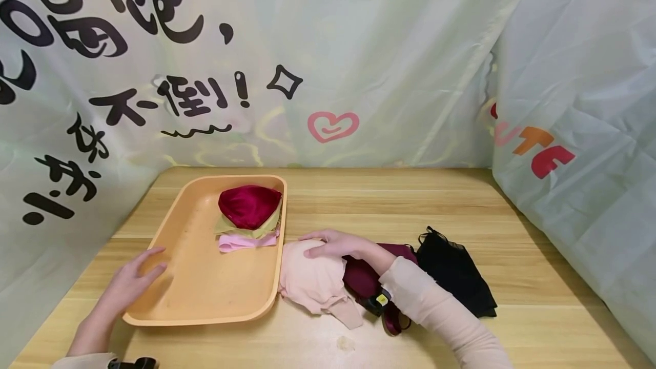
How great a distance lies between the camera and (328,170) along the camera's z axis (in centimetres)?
72.4

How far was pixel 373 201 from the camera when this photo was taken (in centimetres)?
62.1

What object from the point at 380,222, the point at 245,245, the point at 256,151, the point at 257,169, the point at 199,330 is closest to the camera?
the point at 199,330

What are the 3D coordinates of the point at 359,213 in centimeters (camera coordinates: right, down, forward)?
(8.7, 7.9, 59.2)

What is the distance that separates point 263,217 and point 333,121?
28.7 cm

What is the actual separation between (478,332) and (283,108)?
1.779ft

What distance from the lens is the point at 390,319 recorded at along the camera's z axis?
0.402m

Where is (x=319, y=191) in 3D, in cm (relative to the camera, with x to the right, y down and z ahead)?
(-1.2, 2.3, 65.4)

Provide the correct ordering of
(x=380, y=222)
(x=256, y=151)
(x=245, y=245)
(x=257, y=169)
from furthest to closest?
(x=257, y=169) → (x=256, y=151) → (x=380, y=222) → (x=245, y=245)

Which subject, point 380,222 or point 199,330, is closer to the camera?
point 199,330

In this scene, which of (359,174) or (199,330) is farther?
(359,174)

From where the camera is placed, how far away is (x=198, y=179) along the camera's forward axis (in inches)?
23.33

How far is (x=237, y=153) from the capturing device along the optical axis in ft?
2.198

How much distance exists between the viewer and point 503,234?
540 millimetres

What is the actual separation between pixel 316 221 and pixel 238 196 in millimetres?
190

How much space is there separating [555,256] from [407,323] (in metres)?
0.370

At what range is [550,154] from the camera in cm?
50.0

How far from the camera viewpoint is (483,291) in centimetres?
43.0

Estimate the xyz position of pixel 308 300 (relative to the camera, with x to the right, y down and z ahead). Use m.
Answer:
(-0.026, 0.220, 0.413)

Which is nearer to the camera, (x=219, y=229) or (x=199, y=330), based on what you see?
(x=199, y=330)

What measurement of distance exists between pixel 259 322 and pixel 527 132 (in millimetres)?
681

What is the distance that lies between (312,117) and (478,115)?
38.9 centimetres

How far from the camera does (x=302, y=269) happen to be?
420 millimetres
